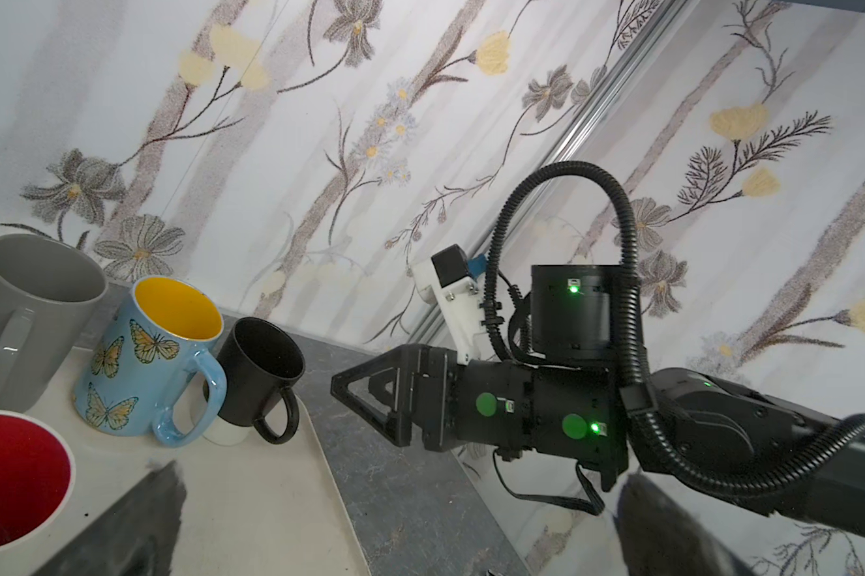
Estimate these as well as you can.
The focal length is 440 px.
1. Relative to the gripper in the camera image, which side does the mug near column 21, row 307 leave unoccupied, right or left?
right
2. Would the mug survive a crop that discards everything to the right of the gripper?
yes
3. To reach the tray near column 269, row 565 from the image centre, should the gripper move towards or away from the image's left edge?
towards
